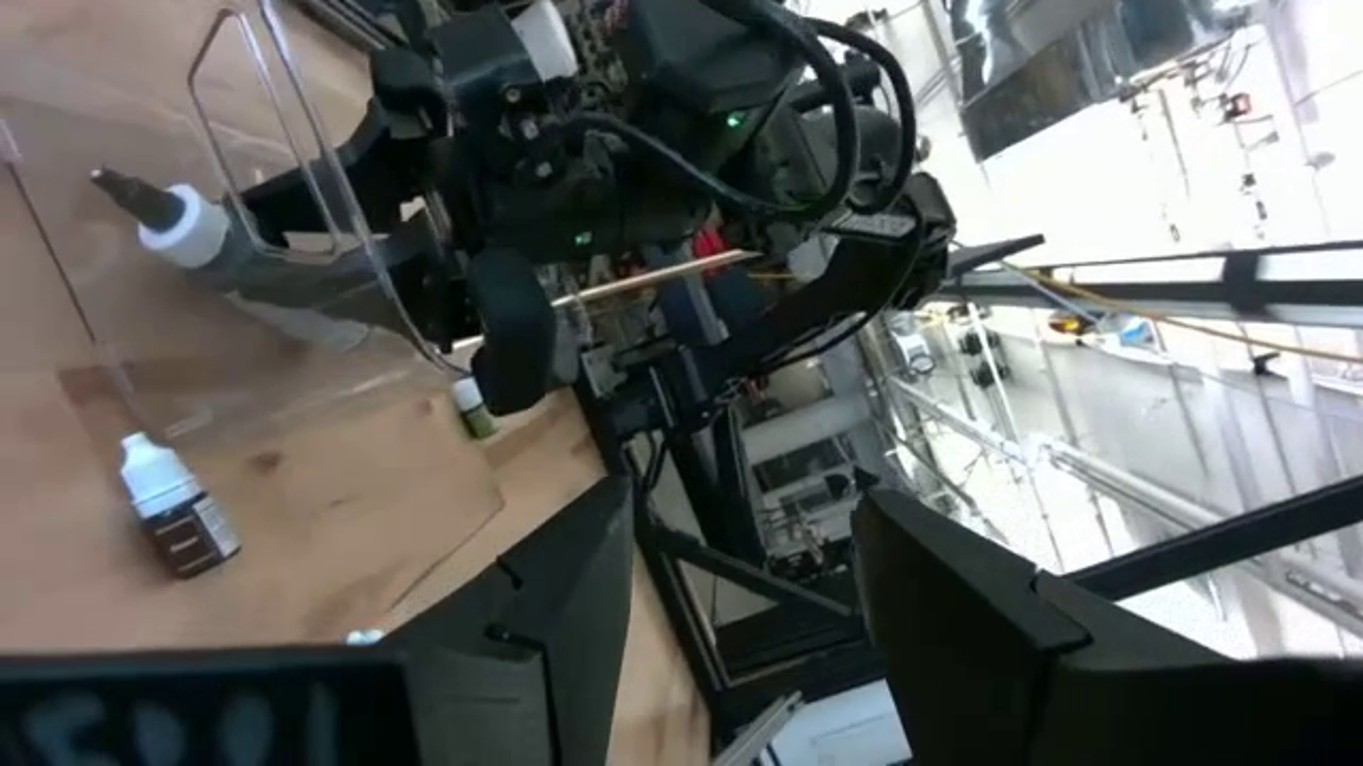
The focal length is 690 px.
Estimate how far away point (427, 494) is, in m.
0.389
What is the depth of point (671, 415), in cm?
81.1
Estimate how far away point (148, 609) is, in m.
0.199
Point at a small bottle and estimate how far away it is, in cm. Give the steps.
Pixel: (186, 528)
Edge pixels: (130, 435), (211, 567)
Size in the image = √((211 − 130)² + (567 − 435)²) = 155 px
Physical size ≈ 4.8 cm
Distance from the camera = focal length × physical size / size in the image = 690 × 4.8 / 155 = 21.4 cm
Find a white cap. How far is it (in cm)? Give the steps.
Pixel: (158, 479)
Edge pixels: (135, 433), (171, 505)
Size in the image = √((171 − 135)² + (505 − 433)²) = 80 px
Physical size ≈ 2.6 cm
Distance from the camera = focal length × physical size / size in the image = 690 × 2.6 / 80 = 22.4 cm
